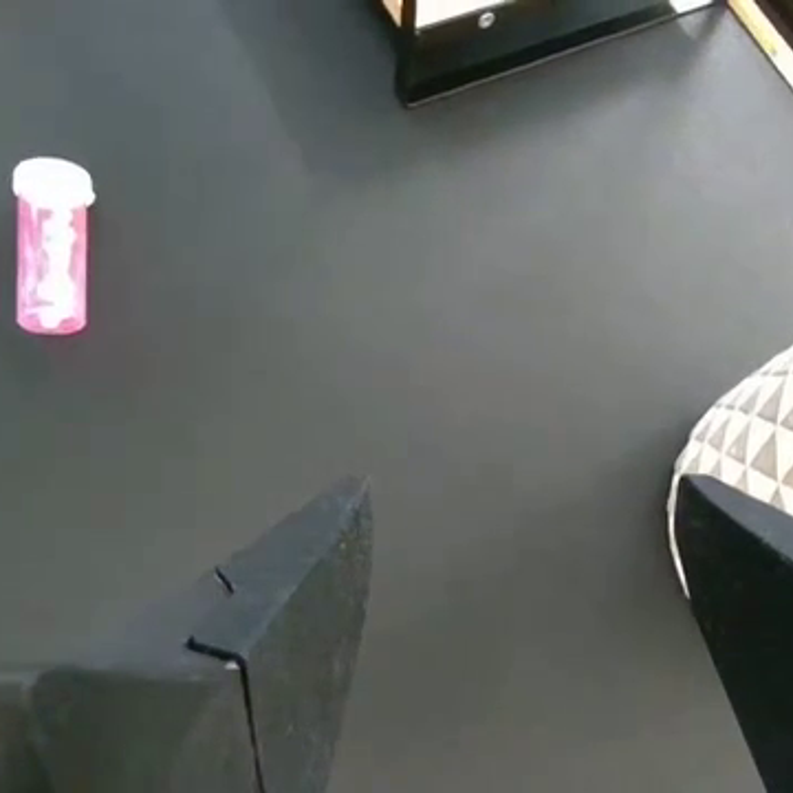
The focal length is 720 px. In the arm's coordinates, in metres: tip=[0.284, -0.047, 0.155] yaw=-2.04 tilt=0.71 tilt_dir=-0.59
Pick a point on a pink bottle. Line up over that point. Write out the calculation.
Pink bottle: pixel (51, 250)
Spot straight below the gripper: (456, 596)
Gap right in the image: about -0.155 m
Gap up in the image: about 0.121 m
Image right, in the arm's axes = (cos(yaw), sin(yaw)) = (cos(-2.04), sin(-2.04)) = (-0.452, -0.892)
Image up, in the arm's axes = (-sin(yaw), cos(yaw)) = (0.892, -0.452)
Move = gap right * image right + gap up * image up = -0.155 * (-0.452, -0.892) + 0.121 * (0.892, -0.452) = (0.178, 0.084) m
Goal = tip + move = (0.284, -0.047) + (0.178, 0.084) = (0.462, 0.037) m
Distance to move = sqrt(0.178^2 + 0.084^2) = 0.197 m
Lined up before the move (within 0.02 m)? 0.197 >= 0.02, so no
